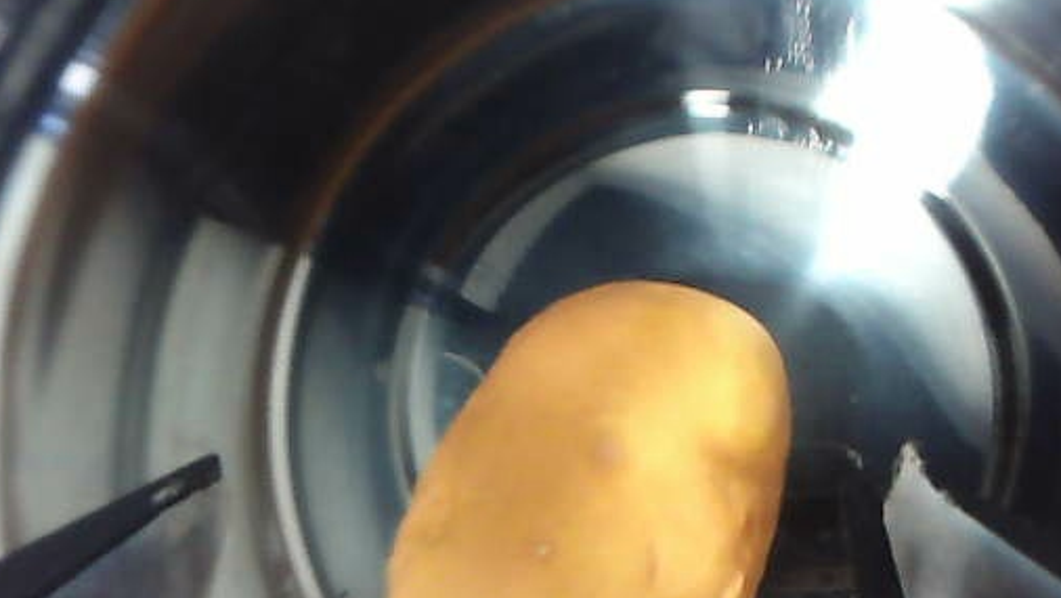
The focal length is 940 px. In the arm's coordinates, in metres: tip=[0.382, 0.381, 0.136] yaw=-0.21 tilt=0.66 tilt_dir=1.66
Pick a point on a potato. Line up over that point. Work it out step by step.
Potato: pixel (598, 513)
Where the gripper would land: (569, 484)
Offset right in the image ≈ 0.005 m
Offset up in the image ≈ -0.004 m
Image right, in the arm's axes = (cos(yaw), sin(yaw)) = (cos(-0.21), sin(-0.21)) = (0.978, -0.208)
Image up, in the arm's axes = (-sin(yaw), cos(yaw)) = (0.208, 0.978)
Move = offset right · image right + offset up · image up = 0.005 · (0.978, -0.208) + (-0.004) · (0.208, 0.978) = (0.004, -0.005) m
Target = tip + move = (0.382, 0.381) + (0.004, -0.005) = (0.386, 0.376) m
Length of the move = √(0.004² + (-0.005)²) = 0.006 m
Lined up already (within 0.02 m)? 0.006 < 0.02, so yes
